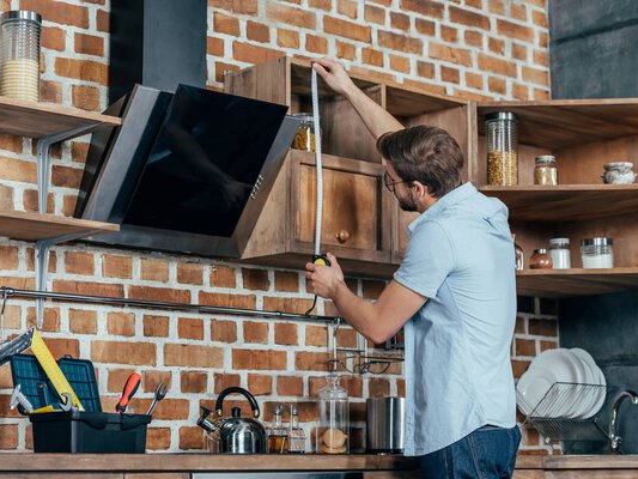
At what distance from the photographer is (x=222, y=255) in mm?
3752

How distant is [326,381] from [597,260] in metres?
1.06

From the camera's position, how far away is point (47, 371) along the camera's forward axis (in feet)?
10.1

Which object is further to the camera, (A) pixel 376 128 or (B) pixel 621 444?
(B) pixel 621 444

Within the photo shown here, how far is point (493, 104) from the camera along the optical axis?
13.7ft

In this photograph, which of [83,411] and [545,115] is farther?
[545,115]

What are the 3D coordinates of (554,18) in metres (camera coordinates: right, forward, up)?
(0.95, 5.01, 0.89)

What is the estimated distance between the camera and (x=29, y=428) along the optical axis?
3.35 meters

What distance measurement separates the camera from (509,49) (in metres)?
4.85

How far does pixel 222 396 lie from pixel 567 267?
1.45 metres

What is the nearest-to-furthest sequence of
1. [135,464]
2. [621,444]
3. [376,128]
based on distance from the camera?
1. [135,464]
2. [376,128]
3. [621,444]

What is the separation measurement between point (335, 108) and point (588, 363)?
58.8 inches

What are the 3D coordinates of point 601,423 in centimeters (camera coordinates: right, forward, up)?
(107, 468, -69)

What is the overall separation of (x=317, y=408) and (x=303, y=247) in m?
0.67

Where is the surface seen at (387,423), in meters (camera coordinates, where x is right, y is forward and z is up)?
(0.22, 3.94, -0.58)

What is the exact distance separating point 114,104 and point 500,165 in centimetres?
142

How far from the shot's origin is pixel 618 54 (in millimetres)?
4766

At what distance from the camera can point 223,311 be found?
3805 mm

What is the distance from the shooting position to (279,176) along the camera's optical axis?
3650mm

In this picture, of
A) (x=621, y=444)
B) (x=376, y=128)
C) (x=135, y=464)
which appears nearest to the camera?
(x=135, y=464)

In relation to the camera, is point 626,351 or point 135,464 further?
point 626,351

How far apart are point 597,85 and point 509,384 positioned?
207 cm

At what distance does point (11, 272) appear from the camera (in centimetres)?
338
